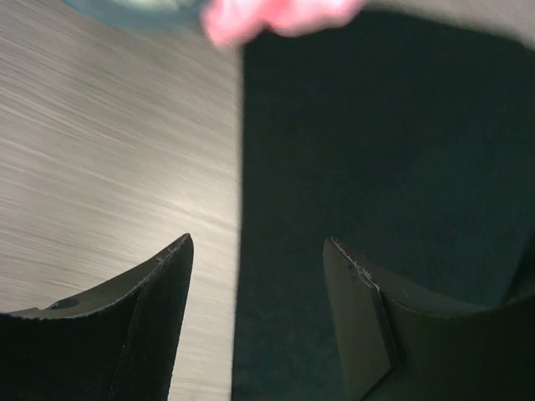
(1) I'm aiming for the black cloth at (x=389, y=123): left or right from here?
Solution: Right
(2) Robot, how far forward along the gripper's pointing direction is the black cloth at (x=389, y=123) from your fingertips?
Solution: Approx. 7.8 inches
